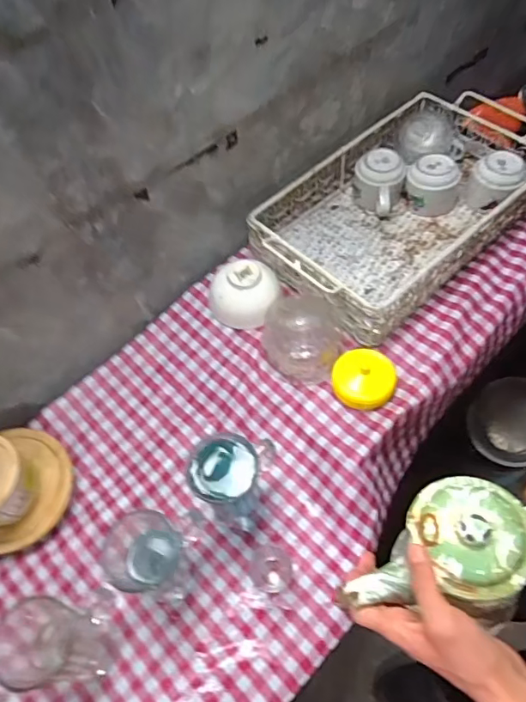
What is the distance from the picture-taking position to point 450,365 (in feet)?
2.182

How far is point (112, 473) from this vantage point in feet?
2.108

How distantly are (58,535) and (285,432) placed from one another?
31.1 centimetres

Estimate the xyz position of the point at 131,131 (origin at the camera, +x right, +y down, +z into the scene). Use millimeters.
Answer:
(-142, -235, 540)

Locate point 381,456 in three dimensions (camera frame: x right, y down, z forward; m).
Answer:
(0.154, 0.138, 0.641)

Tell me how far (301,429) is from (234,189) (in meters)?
0.348

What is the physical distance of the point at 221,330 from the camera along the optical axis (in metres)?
0.721

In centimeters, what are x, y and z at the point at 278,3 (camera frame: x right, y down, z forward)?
(1.7, -38.8, 57.2)

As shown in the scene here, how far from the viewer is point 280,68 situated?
629 millimetres

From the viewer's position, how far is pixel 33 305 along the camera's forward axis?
58.3 centimetres

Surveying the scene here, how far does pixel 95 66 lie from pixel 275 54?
240 millimetres

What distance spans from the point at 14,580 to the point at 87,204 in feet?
1.454

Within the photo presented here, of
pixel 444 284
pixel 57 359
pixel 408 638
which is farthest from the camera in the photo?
pixel 444 284

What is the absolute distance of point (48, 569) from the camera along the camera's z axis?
22.43 inches

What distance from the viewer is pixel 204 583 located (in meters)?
0.572

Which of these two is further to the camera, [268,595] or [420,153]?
[420,153]

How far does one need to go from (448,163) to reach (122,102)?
505 millimetres

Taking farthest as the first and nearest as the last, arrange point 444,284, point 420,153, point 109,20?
point 420,153 > point 444,284 > point 109,20

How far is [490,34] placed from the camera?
955 millimetres

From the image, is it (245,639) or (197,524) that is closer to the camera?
(245,639)

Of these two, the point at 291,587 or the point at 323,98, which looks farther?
the point at 323,98

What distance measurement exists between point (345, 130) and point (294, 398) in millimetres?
442

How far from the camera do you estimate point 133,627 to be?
54.6 centimetres
